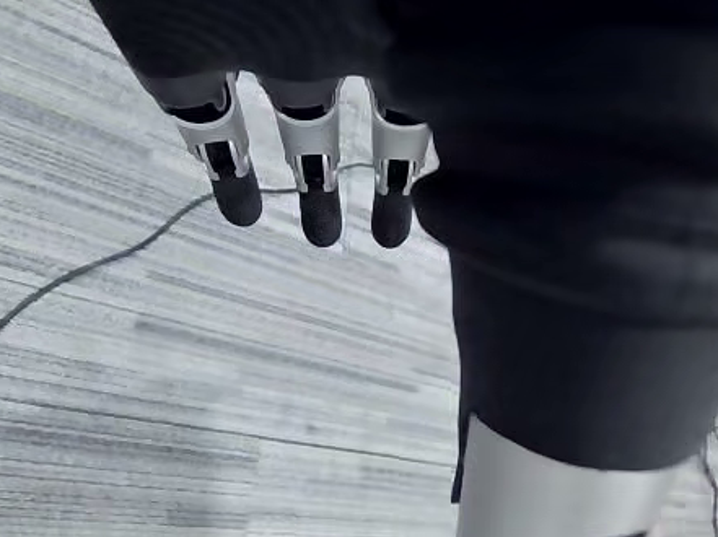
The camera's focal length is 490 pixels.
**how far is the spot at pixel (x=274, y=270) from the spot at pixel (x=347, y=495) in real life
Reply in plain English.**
roughly 360 millimetres

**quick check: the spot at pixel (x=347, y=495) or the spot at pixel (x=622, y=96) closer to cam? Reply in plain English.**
Going with the spot at pixel (x=622, y=96).

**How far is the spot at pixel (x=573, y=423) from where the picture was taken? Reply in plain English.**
60 millimetres or so.

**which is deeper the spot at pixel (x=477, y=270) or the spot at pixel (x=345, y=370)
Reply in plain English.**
the spot at pixel (x=345, y=370)

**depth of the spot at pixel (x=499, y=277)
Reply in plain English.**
It's roughly 60 millimetres from the lens.

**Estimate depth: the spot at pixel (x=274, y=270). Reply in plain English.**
The depth is 787 millimetres.

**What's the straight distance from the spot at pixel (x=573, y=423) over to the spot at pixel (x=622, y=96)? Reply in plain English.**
The distance is about 39 millimetres.

